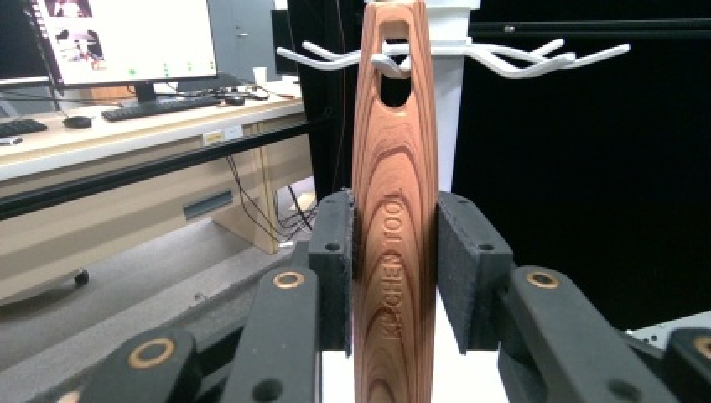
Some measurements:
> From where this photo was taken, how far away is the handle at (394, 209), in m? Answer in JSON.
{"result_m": 0.097}
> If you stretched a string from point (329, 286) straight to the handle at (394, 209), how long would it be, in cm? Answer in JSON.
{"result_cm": 2.9}
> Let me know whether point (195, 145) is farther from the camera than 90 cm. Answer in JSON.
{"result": true}
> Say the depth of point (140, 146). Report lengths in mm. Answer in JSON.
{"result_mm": 1193}
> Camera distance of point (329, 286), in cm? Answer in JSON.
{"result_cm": 7.8}
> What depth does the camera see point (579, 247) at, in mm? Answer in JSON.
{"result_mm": 1105}
